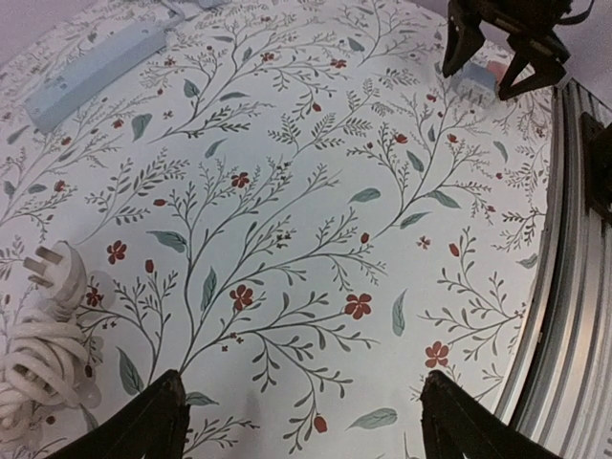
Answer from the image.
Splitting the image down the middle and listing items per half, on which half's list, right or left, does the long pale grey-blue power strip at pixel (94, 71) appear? Left
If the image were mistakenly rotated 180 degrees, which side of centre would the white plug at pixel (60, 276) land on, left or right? Right
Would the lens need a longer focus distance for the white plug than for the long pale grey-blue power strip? No
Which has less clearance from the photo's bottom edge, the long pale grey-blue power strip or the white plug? The white plug
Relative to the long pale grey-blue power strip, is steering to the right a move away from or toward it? Away from
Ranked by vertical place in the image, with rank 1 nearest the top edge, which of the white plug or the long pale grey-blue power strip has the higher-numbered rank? The white plug
